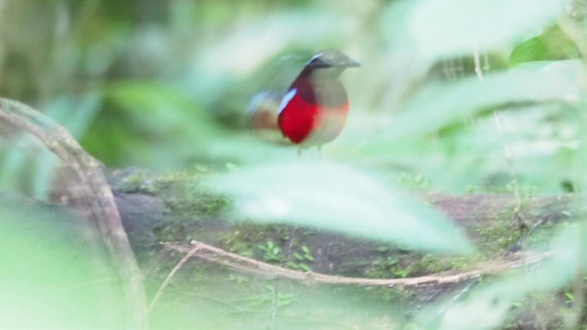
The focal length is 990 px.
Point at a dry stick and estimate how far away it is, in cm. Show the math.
Location: (346, 280)
Edge pixels: (162, 244), (547, 257)
Span in the image = √((547 - 162)² + (257 - 244)²) = 385 px
Physical span ≈ 39.2 cm
Depth = focal length · physical span / span in the image = 990 · 39.2 / 385 = 100.8 cm
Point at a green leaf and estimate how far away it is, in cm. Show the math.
Location: (337, 203)
Edge pixels: (204, 182), (469, 243)
Span in the image = √((469 - 204)² + (243 - 182)²) = 272 px
Physical span ≈ 20.6 cm
Depth = focal length · physical span / span in the image = 990 · 20.6 / 272 = 75.0 cm
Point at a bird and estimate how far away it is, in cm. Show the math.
Location: (308, 102)
Edge pixels: (255, 128), (354, 60)
Span in the image = √((354 - 255)² + (128 - 60)²) = 120 px
Physical span ≈ 15.1 cm
Depth = focal length · physical span / span in the image = 990 · 15.1 / 120 = 124.6 cm
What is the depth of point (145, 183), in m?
1.236
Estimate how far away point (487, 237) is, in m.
1.059
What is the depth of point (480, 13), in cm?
68.1
